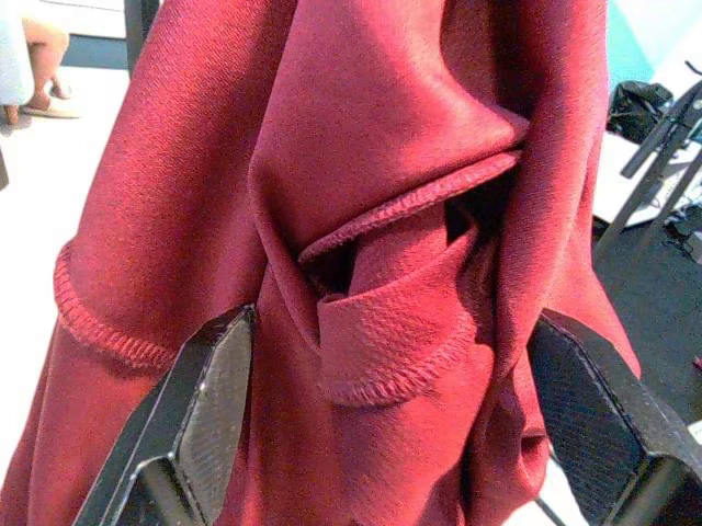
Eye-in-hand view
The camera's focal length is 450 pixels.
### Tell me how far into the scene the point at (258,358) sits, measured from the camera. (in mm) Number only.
101

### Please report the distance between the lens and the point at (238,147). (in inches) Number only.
3.7

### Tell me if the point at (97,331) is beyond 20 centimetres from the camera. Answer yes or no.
No.

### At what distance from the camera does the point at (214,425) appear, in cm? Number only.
7.7

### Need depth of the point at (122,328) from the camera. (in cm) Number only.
9.4

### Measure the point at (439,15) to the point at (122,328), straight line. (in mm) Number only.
87

